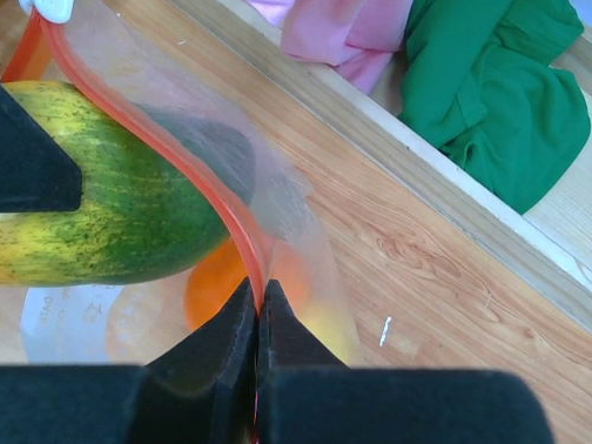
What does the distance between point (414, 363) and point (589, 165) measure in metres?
0.28

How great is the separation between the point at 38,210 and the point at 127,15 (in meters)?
0.37

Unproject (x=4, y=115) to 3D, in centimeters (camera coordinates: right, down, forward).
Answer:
(-6.9, -2.5, 10.5)

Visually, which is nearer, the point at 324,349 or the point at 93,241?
the point at 324,349

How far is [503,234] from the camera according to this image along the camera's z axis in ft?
1.28

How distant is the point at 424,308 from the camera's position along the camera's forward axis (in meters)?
0.40

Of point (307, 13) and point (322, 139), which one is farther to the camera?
point (322, 139)

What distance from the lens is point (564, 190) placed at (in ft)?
1.49

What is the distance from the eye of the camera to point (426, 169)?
0.39m

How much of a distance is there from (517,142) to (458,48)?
9.9 cm

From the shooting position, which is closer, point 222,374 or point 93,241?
point 222,374

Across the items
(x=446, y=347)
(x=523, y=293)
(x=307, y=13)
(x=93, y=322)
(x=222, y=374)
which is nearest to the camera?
(x=222, y=374)

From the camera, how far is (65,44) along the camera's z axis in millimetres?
130

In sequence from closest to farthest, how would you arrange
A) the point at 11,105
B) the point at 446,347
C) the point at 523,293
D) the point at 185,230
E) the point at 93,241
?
the point at 11,105
the point at 93,241
the point at 185,230
the point at 446,347
the point at 523,293

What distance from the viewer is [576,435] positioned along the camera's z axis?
0.40 meters

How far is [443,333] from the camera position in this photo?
1.308 feet

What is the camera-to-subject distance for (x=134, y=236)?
138mm

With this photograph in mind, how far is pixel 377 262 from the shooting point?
15.93 inches

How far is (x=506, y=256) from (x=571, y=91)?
184mm

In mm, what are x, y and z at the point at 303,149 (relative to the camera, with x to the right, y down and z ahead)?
(7, -66, 421)

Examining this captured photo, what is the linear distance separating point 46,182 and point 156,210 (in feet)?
0.11

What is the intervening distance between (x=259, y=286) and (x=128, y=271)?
4.7cm

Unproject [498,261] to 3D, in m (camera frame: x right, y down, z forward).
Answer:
(0.187, 0.036, 0.426)
